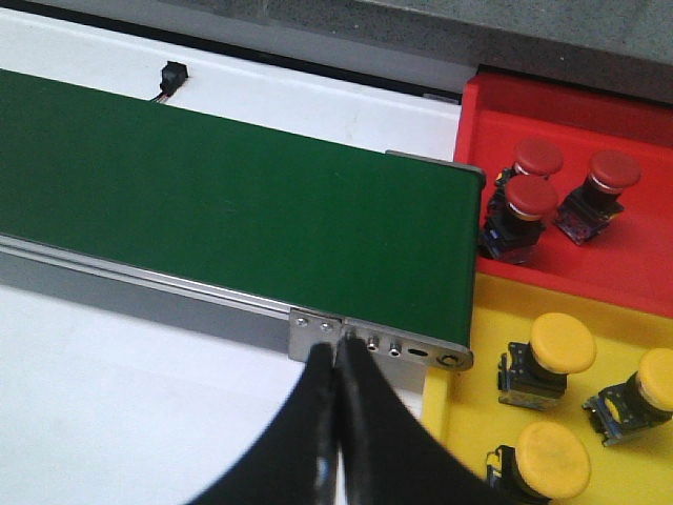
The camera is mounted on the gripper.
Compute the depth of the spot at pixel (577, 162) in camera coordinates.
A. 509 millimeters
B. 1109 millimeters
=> A. 509 millimeters
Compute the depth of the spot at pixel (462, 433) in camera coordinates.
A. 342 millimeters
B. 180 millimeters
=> A. 342 millimeters
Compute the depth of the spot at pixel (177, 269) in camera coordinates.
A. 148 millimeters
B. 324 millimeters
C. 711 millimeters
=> B. 324 millimeters
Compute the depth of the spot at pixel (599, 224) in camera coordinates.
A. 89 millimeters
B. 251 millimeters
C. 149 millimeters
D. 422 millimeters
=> D. 422 millimeters
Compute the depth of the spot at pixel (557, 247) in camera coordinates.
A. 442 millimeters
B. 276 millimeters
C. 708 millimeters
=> A. 442 millimeters
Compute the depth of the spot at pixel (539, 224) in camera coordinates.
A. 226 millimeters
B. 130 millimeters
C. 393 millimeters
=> C. 393 millimeters
